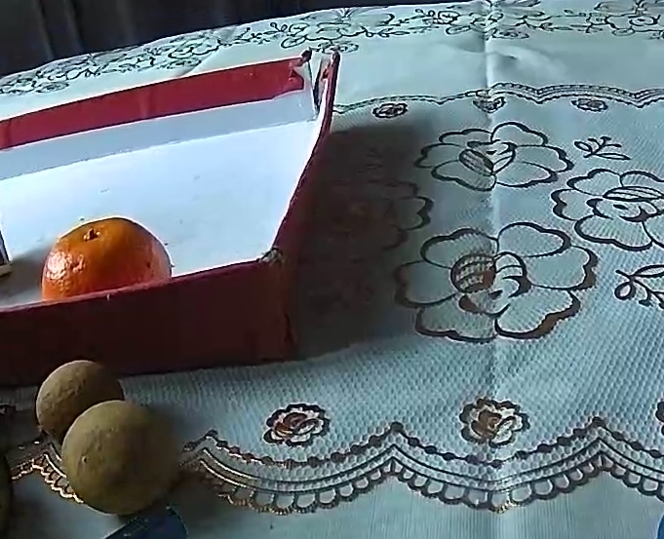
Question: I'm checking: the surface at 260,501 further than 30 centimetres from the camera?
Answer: No.

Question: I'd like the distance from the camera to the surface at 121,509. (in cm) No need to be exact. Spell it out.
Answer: Seventeen centimetres.

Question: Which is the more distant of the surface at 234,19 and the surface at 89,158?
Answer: The surface at 234,19.

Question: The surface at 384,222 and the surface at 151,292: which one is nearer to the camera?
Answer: The surface at 151,292.

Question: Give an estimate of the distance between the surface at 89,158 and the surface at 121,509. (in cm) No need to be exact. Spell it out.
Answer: Twenty-five centimetres.

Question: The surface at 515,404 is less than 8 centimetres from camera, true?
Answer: No.

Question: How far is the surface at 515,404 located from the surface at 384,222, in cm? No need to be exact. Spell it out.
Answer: Eleven centimetres.

